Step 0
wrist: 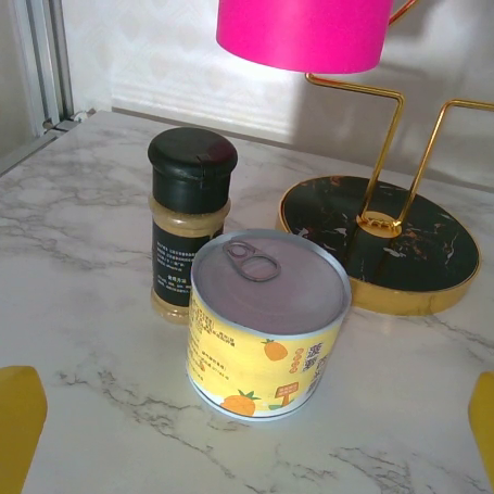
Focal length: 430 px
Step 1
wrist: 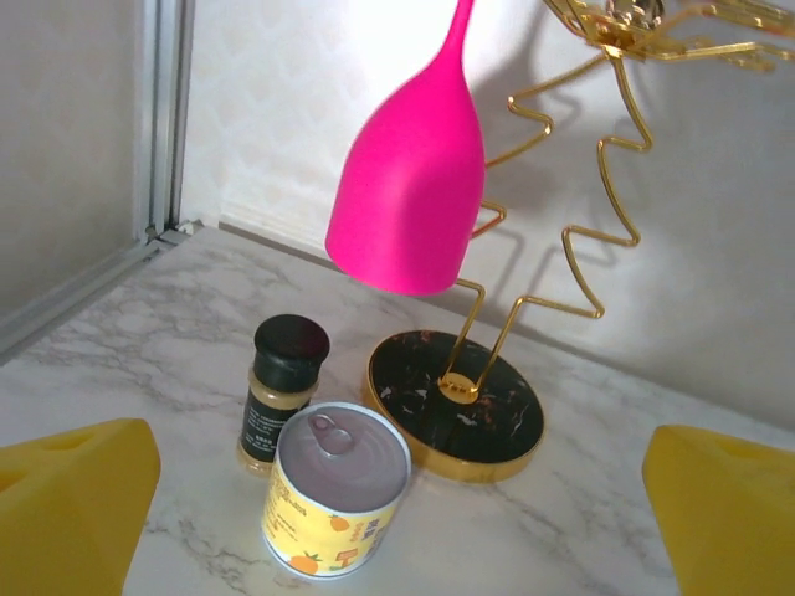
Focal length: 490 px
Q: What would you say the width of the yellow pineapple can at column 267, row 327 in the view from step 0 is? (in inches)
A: 2.7 in
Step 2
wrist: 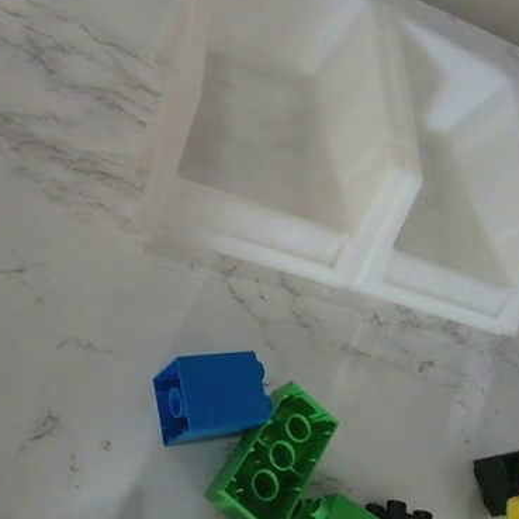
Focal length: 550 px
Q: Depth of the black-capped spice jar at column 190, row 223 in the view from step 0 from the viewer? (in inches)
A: 7.9 in
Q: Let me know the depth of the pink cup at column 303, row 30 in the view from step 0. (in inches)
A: 7.1 in
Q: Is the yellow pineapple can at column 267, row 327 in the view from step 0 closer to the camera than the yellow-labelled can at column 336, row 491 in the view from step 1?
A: yes
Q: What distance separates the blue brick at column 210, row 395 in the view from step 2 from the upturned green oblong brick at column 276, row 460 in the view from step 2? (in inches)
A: 2.0 in
